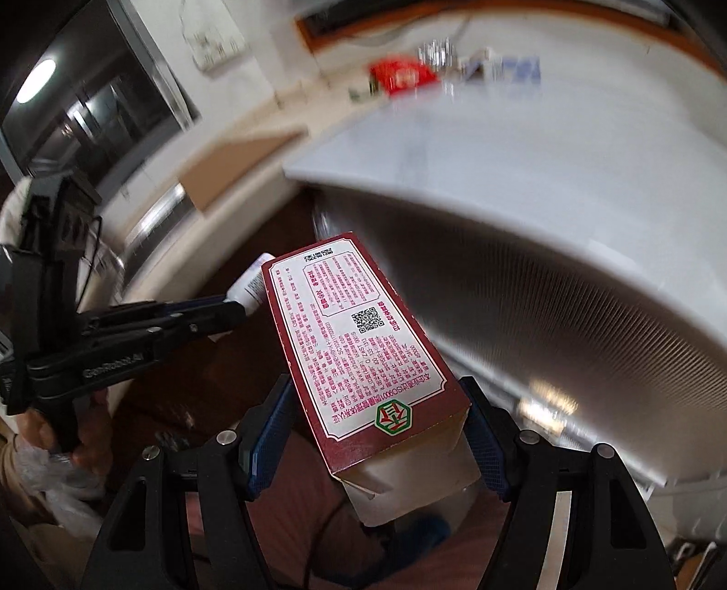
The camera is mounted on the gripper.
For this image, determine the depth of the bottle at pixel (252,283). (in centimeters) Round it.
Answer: 19cm
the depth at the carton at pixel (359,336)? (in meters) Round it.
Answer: 0.11m
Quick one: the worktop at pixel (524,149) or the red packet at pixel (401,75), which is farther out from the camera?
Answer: the red packet
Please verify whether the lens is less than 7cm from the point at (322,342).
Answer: no
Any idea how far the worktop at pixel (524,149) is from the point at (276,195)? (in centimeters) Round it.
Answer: 27cm
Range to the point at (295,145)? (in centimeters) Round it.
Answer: 33cm
